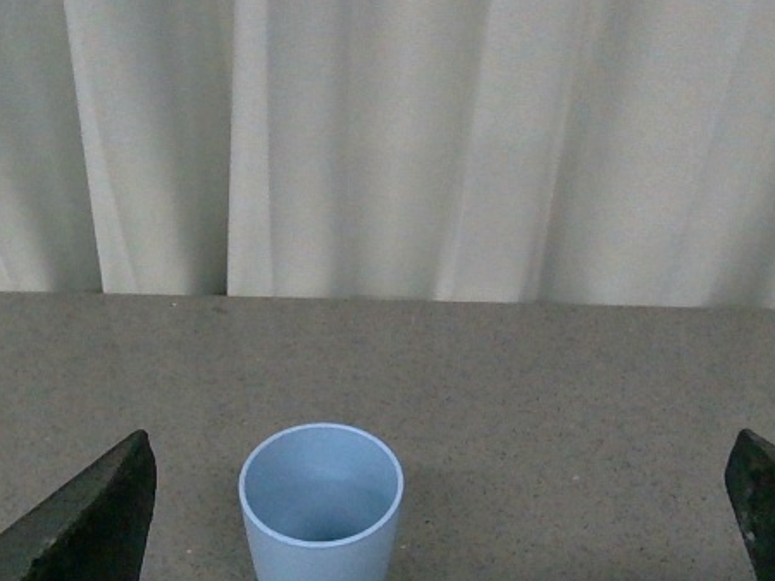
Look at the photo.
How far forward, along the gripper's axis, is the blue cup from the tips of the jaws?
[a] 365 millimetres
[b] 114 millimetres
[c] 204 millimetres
c

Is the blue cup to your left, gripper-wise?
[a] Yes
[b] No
a

